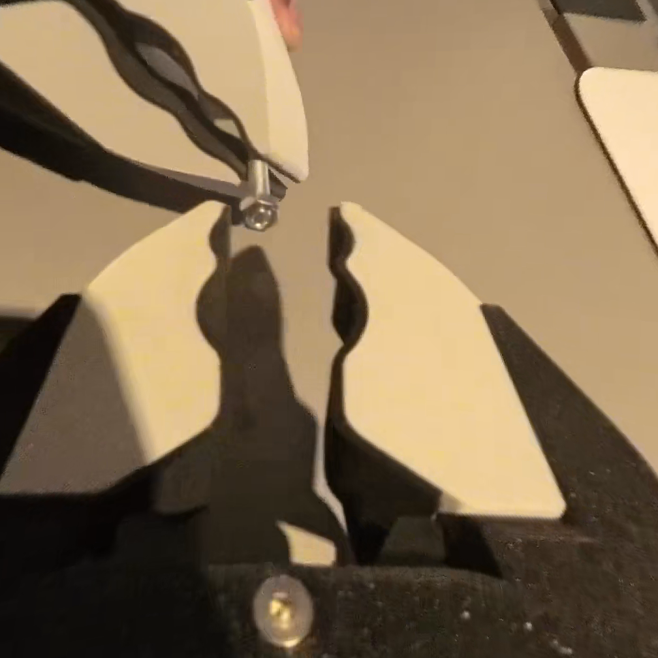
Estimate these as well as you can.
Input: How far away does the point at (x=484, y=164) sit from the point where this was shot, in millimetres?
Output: I'd say 258 millimetres.
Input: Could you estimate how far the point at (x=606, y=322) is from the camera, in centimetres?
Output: Maybe 26.0 centimetres.
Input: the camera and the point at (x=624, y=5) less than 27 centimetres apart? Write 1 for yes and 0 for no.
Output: 0
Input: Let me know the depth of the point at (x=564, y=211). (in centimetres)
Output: I'd say 27.2 centimetres.
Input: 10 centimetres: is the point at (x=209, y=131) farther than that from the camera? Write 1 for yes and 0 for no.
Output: 1
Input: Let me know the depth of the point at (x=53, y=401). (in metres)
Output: 0.072 metres, roughly.
